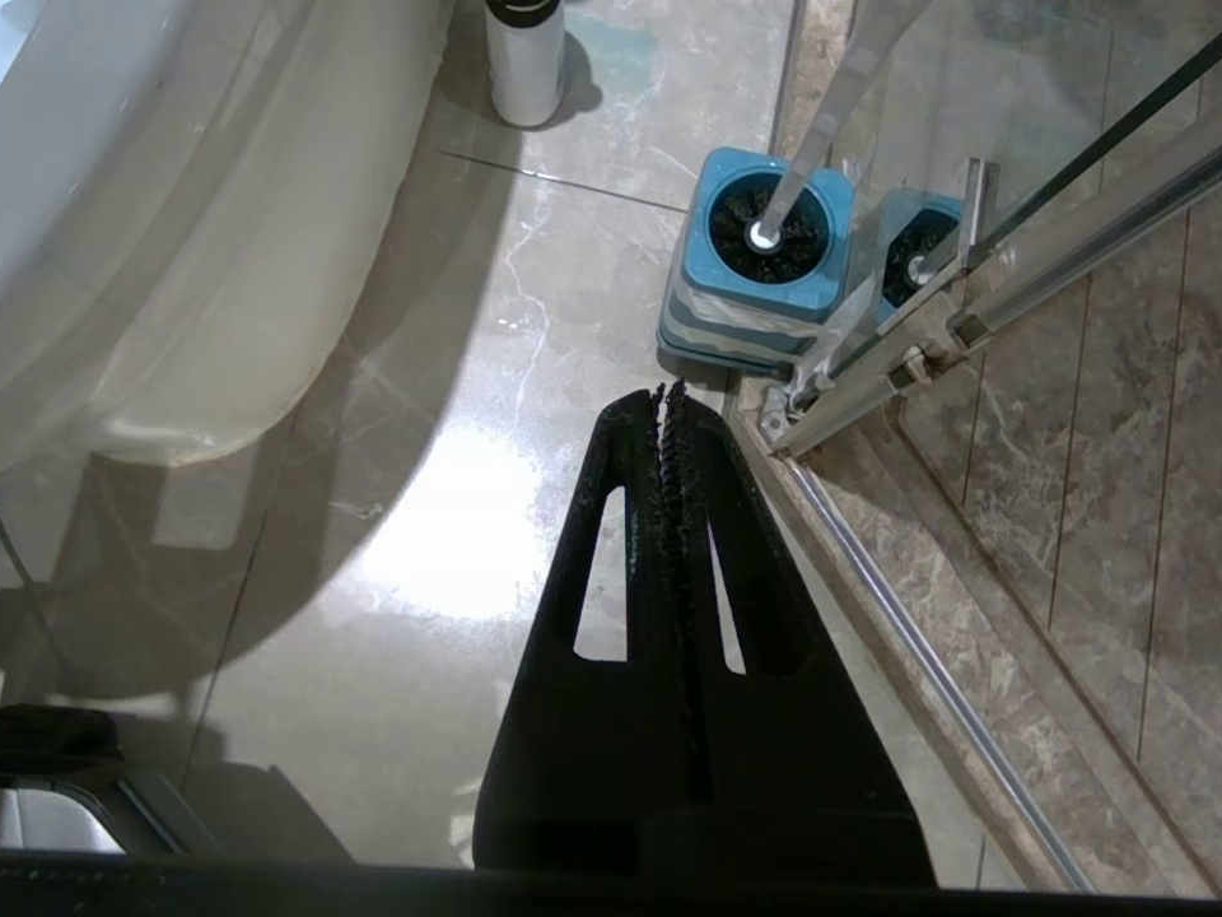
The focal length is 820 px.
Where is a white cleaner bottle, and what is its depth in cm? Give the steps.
Location: (525, 55)
Opposite edges: (490, 63), (563, 63)
Size in the image = 563 − 490 = 73 px
Physical size ≈ 5.4 cm
Depth = focal length × physical size ÷ size in the image = 820 × 5.4 ÷ 73 = 60.7 cm
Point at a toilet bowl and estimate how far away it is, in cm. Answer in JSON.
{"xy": [78, 208], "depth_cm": 24.4}
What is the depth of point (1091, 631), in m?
0.588
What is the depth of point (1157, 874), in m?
0.539
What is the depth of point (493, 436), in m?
0.620
